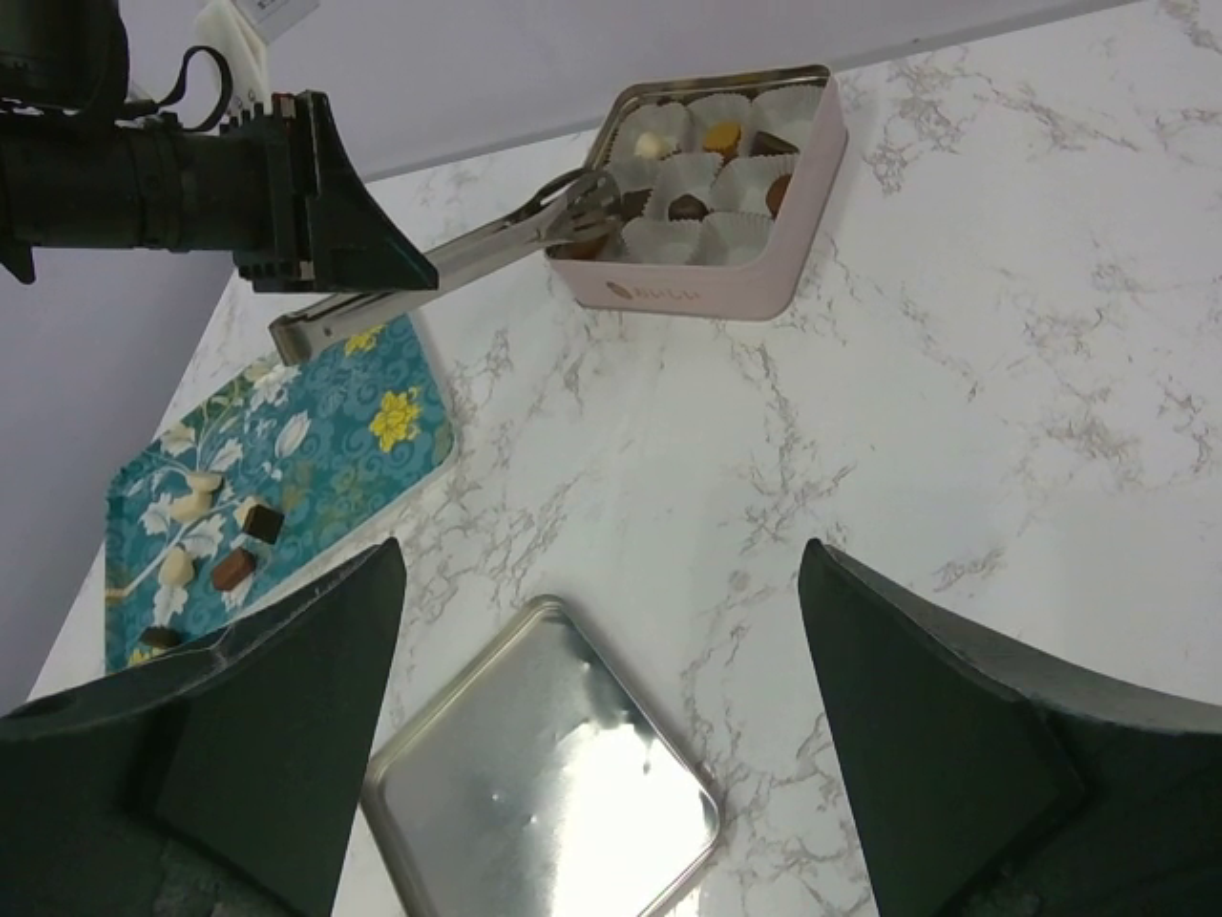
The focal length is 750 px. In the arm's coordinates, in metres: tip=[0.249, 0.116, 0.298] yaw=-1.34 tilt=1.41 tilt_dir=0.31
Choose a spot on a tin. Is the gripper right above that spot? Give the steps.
Tin: at (659, 291)
Spot straight below the gripper: (850, 757)
Gap right in the image ≈ -0.075 m
Gap up in the image ≈ 0.312 m
Image right, in the arm's axes = (cos(yaw), sin(yaw)) = (cos(-1.34), sin(-1.34)) = (0.229, -0.973)
Image up, in the arm's axes = (-sin(yaw), cos(yaw)) = (0.973, 0.229)
Move = gap right × image right + gap up × image up = -0.075 × (0.229, -0.973) + 0.312 × (0.973, 0.229) = (0.286, 0.144) m
Target = tip + move = (0.249, 0.116) + (0.286, 0.144) = (0.535, 0.260) m
Distance to move = √(0.286² + 0.144²) = 0.320 m
Lined up (within 0.02 m)? 0.320 ≥ 0.02, so no
